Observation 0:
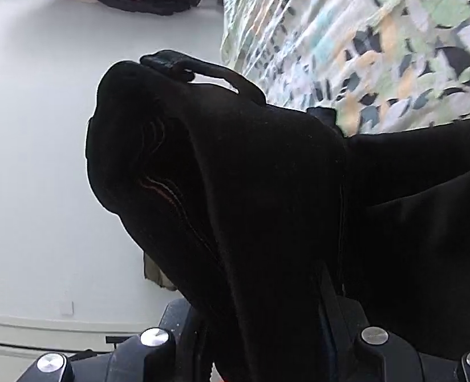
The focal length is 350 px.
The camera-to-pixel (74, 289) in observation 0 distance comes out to 1.99 m.
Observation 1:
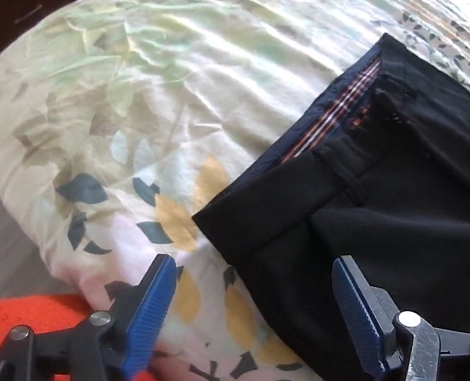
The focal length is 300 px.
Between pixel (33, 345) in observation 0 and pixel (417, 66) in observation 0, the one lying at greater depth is pixel (33, 345) in observation 0.
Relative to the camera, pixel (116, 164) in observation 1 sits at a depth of 0.20 m.
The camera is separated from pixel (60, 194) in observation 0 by 2.06 m.
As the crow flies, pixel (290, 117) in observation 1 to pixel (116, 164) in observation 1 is 0.14 m.
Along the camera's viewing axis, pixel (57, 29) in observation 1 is 0.28 m out.
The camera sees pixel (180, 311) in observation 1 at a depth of 0.15 m.
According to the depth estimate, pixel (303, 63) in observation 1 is 0.27 m from the camera.
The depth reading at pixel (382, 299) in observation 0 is 0.20 m.
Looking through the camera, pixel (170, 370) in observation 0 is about 0.08 m away.
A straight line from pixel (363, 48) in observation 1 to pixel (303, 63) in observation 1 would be 0.10 m long.
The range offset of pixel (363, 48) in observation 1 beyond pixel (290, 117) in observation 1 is 0.07 m.
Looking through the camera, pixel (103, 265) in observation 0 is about 2.06 m away.
